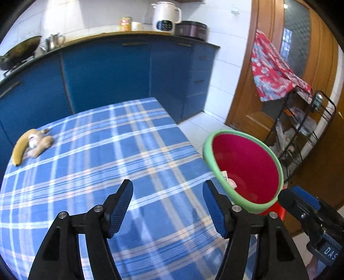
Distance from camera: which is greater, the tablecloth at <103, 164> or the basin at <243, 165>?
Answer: basin
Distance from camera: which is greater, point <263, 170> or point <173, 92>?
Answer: point <173, 92>
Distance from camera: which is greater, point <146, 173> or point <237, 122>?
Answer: point <237, 122>
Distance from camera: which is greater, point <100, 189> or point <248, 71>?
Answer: point <248, 71>
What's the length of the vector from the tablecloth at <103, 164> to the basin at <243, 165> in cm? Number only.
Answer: 42.6
